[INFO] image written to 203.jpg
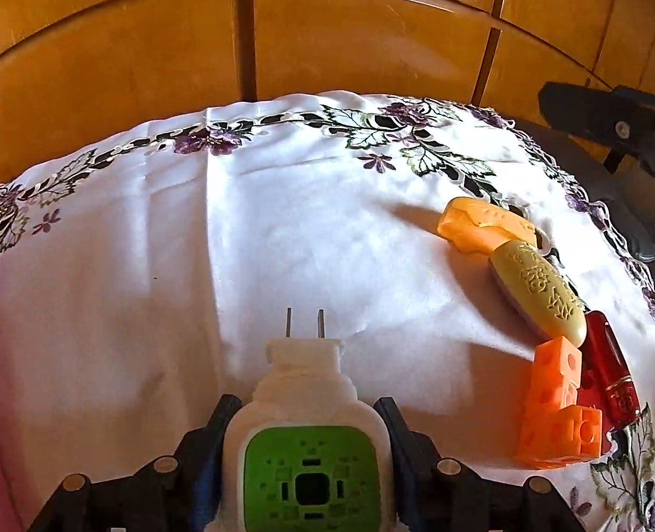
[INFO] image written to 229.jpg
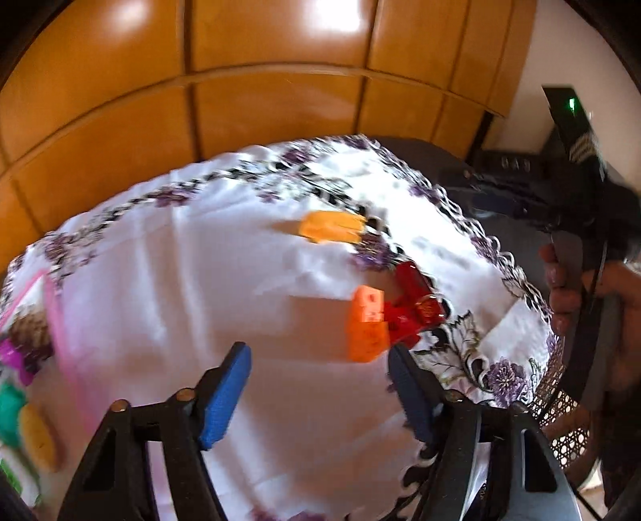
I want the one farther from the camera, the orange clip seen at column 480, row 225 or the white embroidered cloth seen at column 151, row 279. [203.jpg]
the orange clip
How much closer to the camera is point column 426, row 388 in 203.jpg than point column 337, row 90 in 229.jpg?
0.301 m
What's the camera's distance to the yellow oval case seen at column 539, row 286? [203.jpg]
approximately 0.146 m
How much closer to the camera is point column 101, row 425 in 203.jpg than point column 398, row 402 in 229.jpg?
0.072 m
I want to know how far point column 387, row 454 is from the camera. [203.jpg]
approximately 0.077 m
